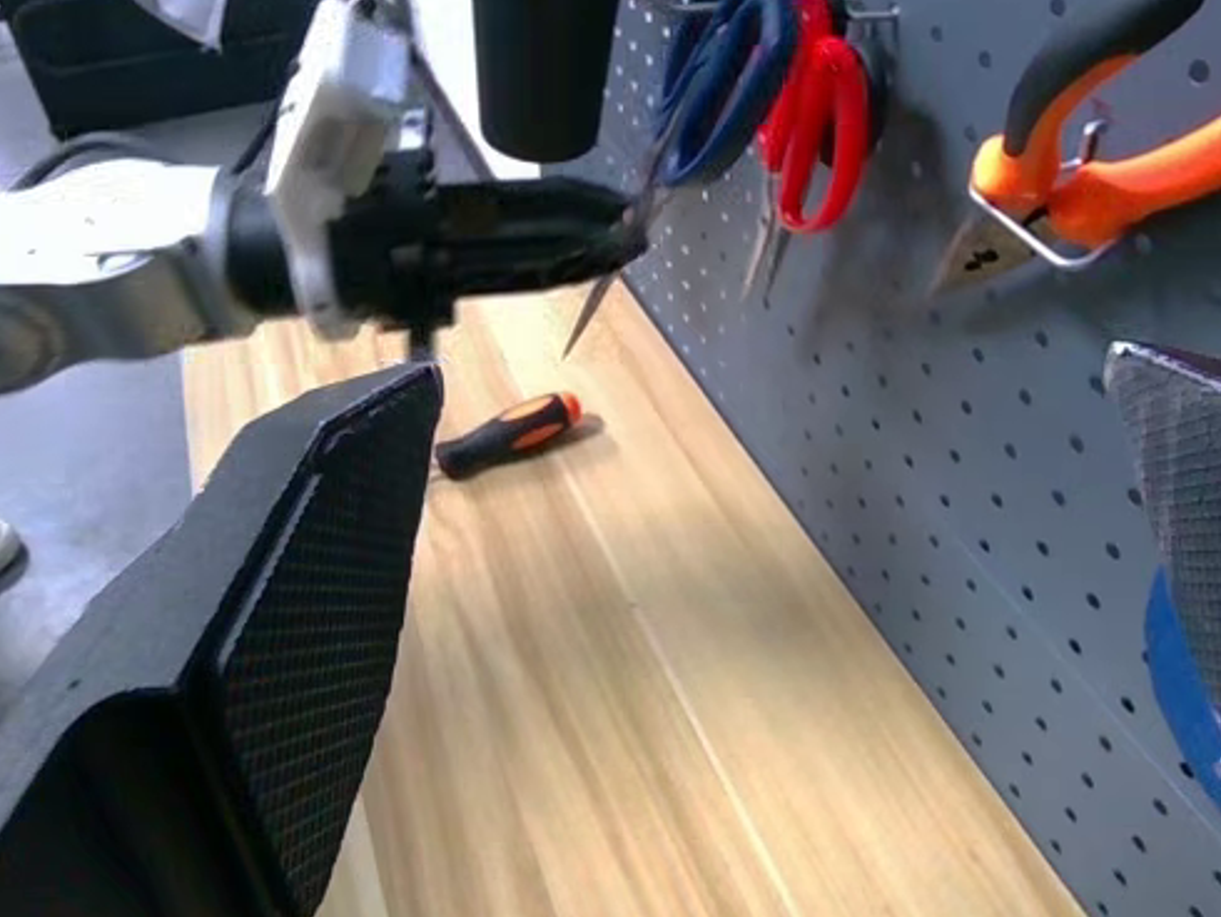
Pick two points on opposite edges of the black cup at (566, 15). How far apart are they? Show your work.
Physical size ≈ 6.8 cm
Endpoints: (475, 25), (616, 10)
Apparent size = √((616 − 475)² + (25 − 10)²) = 142 px
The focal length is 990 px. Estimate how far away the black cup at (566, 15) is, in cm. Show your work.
Distance = focal length × physical size ÷ apparent size = 990 × 6.8 ÷ 142 = 47.4 cm
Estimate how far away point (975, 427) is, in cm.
34.5
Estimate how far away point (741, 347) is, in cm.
52.5
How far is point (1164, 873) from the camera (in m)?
0.32
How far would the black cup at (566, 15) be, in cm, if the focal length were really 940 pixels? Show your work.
Distance = focal length × physical size ÷ apparent size = 940 × 6.8 ÷ 142 = 45.0 cm
